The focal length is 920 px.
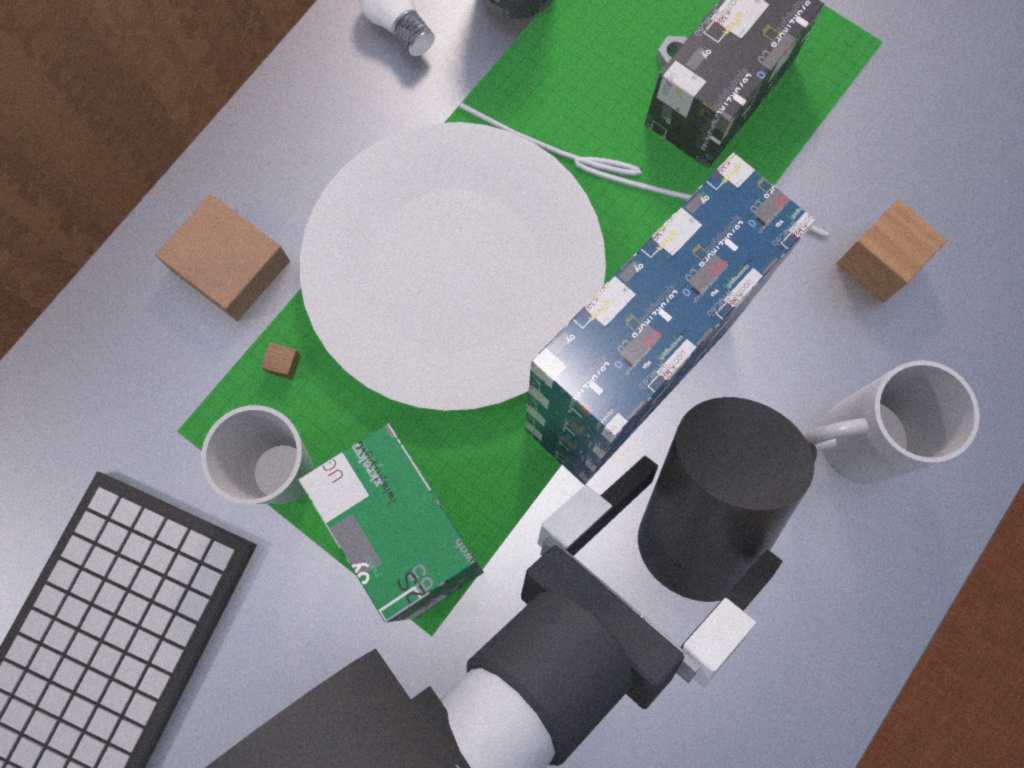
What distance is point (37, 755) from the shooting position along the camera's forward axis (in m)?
0.629

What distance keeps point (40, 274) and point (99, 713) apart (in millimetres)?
589

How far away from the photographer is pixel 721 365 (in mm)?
712

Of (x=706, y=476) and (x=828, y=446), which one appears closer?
(x=706, y=476)

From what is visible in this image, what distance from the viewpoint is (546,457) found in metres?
0.694

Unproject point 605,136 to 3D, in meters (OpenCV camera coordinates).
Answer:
(0.077, -0.203, 0.756)

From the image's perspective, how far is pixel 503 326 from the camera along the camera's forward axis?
28.10 inches

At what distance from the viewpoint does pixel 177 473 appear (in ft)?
2.268

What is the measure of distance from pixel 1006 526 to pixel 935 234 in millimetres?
914

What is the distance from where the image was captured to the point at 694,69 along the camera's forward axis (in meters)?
0.684

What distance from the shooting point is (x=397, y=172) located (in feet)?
2.411

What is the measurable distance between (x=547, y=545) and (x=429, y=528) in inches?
3.31

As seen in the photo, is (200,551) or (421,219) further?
(421,219)

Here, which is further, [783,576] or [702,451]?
[783,576]

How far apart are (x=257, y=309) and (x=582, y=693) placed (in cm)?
40.2

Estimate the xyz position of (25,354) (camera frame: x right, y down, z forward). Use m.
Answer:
(-0.376, -0.023, 0.712)

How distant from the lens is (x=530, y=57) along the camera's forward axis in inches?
30.43
